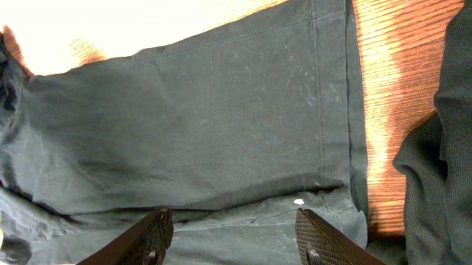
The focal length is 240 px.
aligned with the long dark cloth garment at (205,127) within 21 millimetres?
(A) No
(B) Yes
Answer: A
Is the dark fabric at (433,160) right of the gripper or left of it?
(A) left
(B) right
Answer: B
Distance of the dark fabric at (433,160) from the lens?
(A) 114 millimetres
(B) 170 millimetres
Answer: B
Robot self-check: advance 91 millimetres in gripper direction; still short of the long dark cloth garment at (205,127)?
(A) Yes
(B) No
Answer: A
